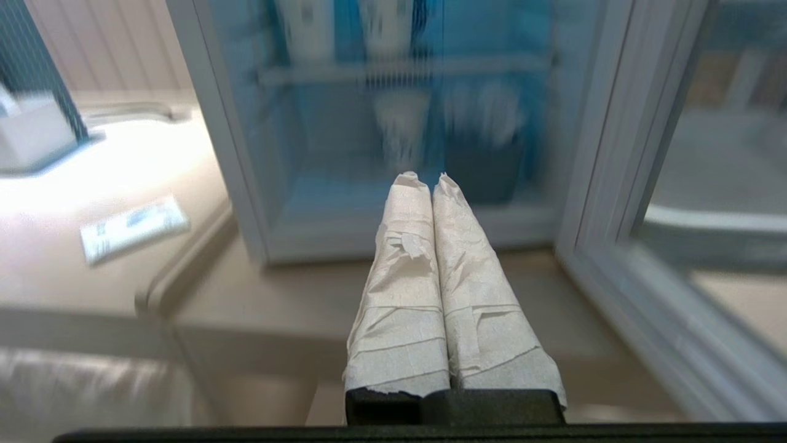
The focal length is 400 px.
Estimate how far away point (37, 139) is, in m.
0.736
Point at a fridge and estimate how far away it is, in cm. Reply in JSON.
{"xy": [597, 63], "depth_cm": 32.0}
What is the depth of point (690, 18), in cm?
25.7
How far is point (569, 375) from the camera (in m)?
0.371
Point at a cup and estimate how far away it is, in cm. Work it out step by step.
Pixel: (302, 29)
Edge pixels: (283, 31), (334, 31)
Span in pixels = 334 - 283 = 51 px
True span: about 5.3 cm
Distance from the camera = focal length * true span / span in pixels = 400 * 5.3 / 51 = 41.6 cm
